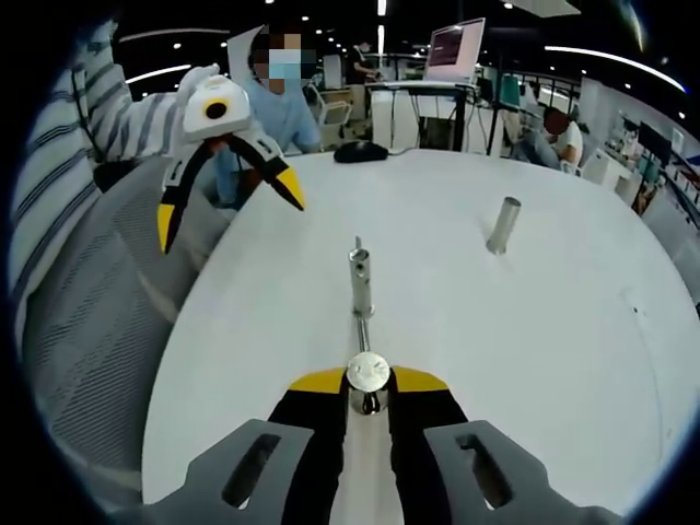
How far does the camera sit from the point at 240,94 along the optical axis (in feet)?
0.513

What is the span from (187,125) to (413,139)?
6.223ft

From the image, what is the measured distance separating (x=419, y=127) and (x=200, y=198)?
185.2 centimetres

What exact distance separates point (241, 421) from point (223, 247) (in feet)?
0.719

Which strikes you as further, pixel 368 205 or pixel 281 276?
pixel 368 205

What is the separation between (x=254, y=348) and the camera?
0.554 feet

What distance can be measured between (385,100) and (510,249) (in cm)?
192.7

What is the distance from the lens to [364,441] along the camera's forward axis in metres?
0.118

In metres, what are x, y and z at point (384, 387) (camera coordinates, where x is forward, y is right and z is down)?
(0.097, 0.010, 0.056)

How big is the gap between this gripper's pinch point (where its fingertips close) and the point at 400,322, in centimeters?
6.6

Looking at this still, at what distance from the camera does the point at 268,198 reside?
34.9 centimetres

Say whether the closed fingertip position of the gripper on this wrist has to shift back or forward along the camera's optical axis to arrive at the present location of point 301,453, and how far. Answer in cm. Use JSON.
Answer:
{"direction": "back", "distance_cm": 8.2}

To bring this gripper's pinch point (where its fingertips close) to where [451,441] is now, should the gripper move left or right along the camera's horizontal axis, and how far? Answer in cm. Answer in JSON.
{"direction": "right", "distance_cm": 2.0}

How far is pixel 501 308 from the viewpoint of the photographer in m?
0.182

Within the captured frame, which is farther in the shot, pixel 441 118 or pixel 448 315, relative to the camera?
pixel 441 118

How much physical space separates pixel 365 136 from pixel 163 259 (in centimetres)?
330.5

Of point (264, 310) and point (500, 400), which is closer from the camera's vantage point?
point (500, 400)

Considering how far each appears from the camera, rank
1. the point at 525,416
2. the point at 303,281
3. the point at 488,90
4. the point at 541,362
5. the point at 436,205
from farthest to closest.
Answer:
1. the point at 488,90
2. the point at 436,205
3. the point at 303,281
4. the point at 541,362
5. the point at 525,416

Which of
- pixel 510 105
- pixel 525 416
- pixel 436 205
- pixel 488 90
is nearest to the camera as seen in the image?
pixel 525 416

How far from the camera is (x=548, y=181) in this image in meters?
0.399

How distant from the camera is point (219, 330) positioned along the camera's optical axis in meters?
0.180

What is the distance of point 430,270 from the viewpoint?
0.220m

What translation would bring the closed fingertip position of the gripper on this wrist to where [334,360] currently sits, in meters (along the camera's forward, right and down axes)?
(0.037, -0.025, 0.008)

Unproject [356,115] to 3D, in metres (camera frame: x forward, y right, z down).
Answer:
(2.869, -0.086, -2.210)

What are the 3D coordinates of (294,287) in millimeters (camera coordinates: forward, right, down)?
(214, -64, 19)

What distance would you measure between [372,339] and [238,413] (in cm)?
12.1

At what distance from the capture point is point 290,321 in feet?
0.616
